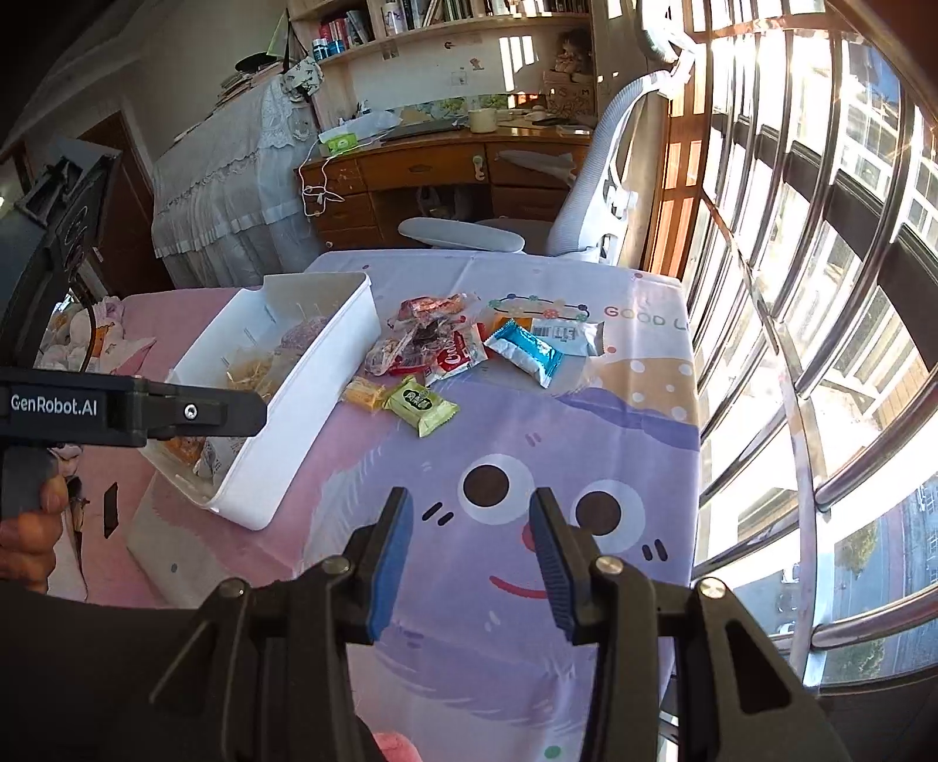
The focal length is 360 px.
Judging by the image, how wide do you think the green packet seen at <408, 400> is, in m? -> approx. 0.041 m
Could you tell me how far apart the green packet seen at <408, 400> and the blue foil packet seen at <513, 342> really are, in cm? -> approx. 12.3 cm
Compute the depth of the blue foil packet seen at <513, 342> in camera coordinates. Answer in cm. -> approx. 36.7 cm
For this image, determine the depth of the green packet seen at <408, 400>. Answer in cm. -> approx. 36.3 cm
